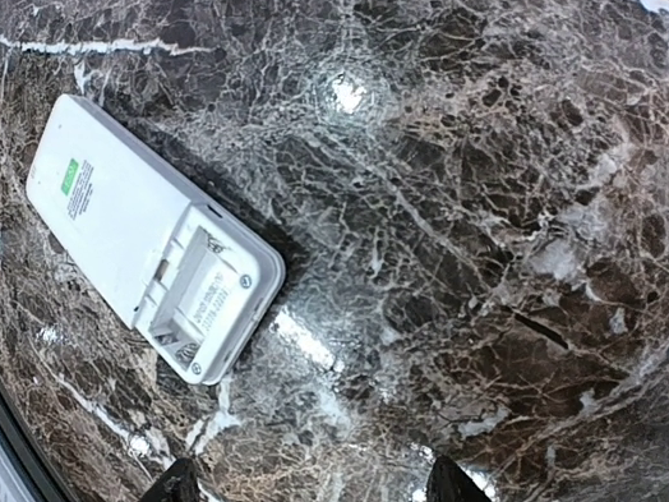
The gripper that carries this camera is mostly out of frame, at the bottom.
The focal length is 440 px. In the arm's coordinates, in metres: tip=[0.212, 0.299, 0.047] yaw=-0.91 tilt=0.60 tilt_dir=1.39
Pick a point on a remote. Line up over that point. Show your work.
Remote: pixel (151, 251)
Where the gripper would land: (363, 425)
Gap right in the image ≈ -0.069 m
Gap up in the image ≈ 0.054 m
Image right, in the arm's axes = (cos(yaw), sin(yaw)) = (cos(-0.91), sin(-0.91)) = (0.614, -0.790)
Image up, in the arm's axes = (-sin(yaw), cos(yaw)) = (0.790, 0.614)
Move = gap right × image right + gap up × image up = -0.069 × (0.614, -0.790) + 0.054 × (0.790, 0.614) = (0.000, 0.088) m
New position = tip + move = (0.212, 0.299) + (0.000, 0.088) = (0.212, 0.387) m
Distance to move = √(0.000² + 0.088²) = 0.088 m
Lined up already (within 0.02 m)? 0.088 ≥ 0.02, so no
